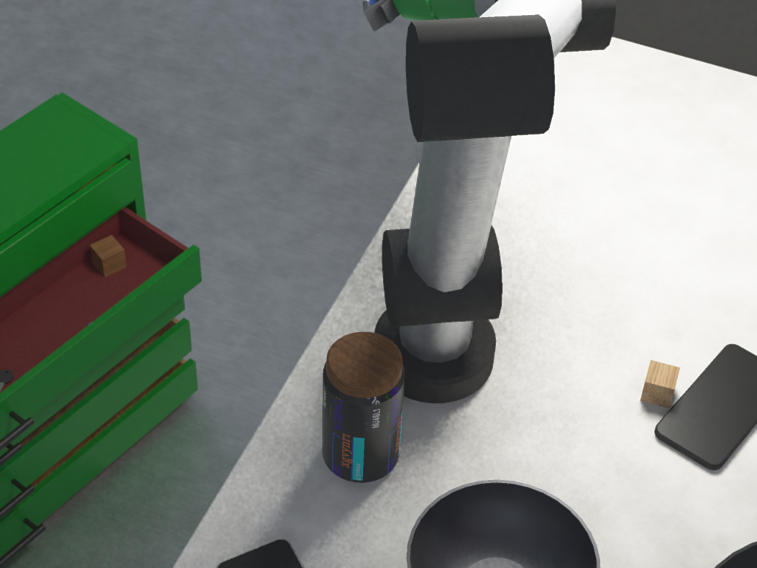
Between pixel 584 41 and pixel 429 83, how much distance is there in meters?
0.334

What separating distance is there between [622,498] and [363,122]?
1.705 metres

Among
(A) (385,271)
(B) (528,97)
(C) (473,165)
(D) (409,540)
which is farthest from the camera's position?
(A) (385,271)

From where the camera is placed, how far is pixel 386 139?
9.718 feet

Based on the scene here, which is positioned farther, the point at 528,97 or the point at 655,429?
the point at 655,429

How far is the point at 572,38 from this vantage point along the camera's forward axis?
1387 mm

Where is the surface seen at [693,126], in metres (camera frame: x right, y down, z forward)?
(0.362, -0.181, 1.748)

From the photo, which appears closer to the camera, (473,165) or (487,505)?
(473,165)

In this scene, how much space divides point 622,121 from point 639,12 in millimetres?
157

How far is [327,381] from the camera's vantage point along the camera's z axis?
4.316 ft

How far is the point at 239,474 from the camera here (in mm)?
1392

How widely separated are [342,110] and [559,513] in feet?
5.879

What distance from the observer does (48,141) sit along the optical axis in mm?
2207

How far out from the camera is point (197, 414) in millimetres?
2484

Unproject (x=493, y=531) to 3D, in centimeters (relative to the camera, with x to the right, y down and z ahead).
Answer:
(10.2, 21.9, 134.4)

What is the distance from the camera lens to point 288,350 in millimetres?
2584

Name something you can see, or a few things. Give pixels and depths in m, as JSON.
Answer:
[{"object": "jar", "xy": [362, 407], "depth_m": 1.303}, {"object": "phone", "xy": [714, 410], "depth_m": 1.451}]

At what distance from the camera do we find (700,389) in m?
1.468
